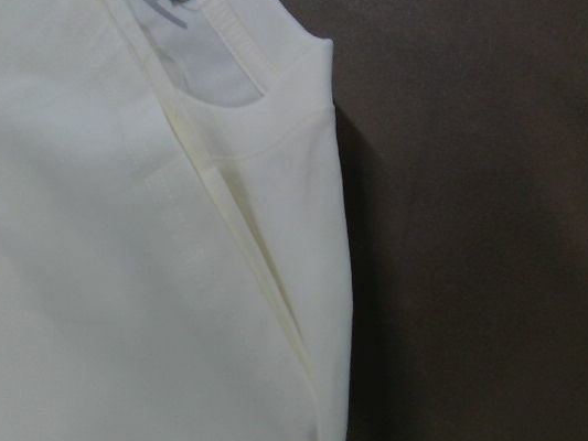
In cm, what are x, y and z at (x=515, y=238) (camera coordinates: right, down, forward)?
(7.9, 0.6, 18.3)

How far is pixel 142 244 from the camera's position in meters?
0.227

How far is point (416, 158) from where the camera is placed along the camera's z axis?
7.66 inches

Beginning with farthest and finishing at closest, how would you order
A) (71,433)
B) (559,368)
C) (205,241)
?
(71,433) > (205,241) > (559,368)

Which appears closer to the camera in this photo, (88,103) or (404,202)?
(404,202)

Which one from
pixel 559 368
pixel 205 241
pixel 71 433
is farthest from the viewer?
pixel 71 433

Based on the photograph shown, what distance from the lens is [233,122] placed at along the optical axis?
0.712 feet

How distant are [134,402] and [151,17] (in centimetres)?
17.4

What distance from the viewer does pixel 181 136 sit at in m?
0.223

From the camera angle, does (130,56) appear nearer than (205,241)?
No

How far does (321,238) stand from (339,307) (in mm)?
26

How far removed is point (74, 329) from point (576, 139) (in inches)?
8.80

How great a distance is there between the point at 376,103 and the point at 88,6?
152 mm

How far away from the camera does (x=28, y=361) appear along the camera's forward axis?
24.4 cm

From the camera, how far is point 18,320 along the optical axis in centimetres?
24.8

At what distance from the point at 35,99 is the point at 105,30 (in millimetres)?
51

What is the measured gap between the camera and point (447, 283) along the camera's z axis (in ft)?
0.621

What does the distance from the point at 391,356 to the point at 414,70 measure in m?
0.110

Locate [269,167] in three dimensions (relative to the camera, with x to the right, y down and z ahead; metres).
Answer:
(-0.010, -0.022, 0.204)

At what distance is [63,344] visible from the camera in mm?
239

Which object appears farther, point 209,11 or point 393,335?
point 209,11

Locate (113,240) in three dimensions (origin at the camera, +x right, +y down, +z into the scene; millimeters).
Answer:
(-83, 9, 233)

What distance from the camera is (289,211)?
0.197 m
